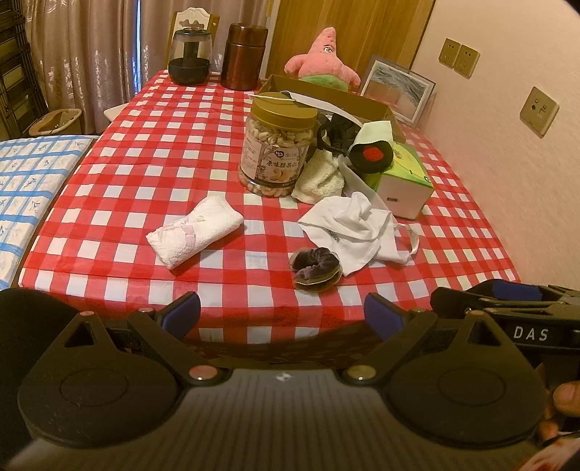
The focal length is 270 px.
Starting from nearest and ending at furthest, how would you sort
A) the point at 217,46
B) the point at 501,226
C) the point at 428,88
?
the point at 501,226 < the point at 428,88 < the point at 217,46

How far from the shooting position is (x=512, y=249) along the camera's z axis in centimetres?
42.5

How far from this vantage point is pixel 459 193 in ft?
1.797

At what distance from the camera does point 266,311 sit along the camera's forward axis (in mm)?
282

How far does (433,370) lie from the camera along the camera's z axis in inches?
2.16

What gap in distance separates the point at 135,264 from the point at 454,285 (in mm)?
448

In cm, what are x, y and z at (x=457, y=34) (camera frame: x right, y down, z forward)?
(52.7, -58.6, 52.1)

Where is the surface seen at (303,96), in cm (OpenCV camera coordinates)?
(3.2, -20.2, 37.7)

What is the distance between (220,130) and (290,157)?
23.2 centimetres

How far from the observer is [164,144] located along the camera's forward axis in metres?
0.456

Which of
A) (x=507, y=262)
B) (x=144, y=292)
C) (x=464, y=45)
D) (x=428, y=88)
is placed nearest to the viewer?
(x=144, y=292)

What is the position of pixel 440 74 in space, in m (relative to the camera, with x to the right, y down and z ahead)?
(0.496, -0.486, 0.639)

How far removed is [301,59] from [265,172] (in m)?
0.508

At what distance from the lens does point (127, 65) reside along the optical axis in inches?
51.41

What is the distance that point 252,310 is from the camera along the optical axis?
27.9 centimetres

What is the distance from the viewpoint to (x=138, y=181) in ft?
1.242

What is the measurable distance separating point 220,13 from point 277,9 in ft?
2.998

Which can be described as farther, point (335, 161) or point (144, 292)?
point (335, 161)

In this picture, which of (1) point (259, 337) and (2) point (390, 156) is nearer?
(1) point (259, 337)

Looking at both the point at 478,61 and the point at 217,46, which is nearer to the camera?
the point at 478,61

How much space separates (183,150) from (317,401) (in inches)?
18.91

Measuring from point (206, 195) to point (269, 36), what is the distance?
2.191 feet

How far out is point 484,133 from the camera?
1.644 feet
